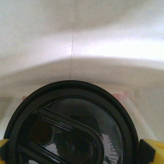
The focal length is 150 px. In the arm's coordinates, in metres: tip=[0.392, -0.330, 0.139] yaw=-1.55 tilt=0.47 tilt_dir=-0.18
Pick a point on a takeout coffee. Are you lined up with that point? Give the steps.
Takeout coffee: pixel (72, 141)
Spot straight below the gripper: (74, 141)
Gap right in the picture ≈ -0.001 m
Gap up in the picture ≈ 0.000 m
Picture right, in the arm's axes = (cos(yaw), sin(yaw)) = (cos(-1.55), sin(-1.55)) = (0.021, -1.000)
Picture up, in the arm's axes = (-sin(yaw), cos(yaw)) = (1.000, 0.021)
Move = gap right × picture right + gap up × picture up = -0.001 × (0.021, -1.000) + 0.000 × (1.000, 0.021) = (0.000, 0.001) m
New position = tip + move = (0.392, -0.330) + (0.000, 0.001) = (0.392, -0.329) m
Distance to move = √(0.000² + 0.001²) = 0.001 m
Lined up (within 0.02 m)? 0.001 < 0.02, so yes
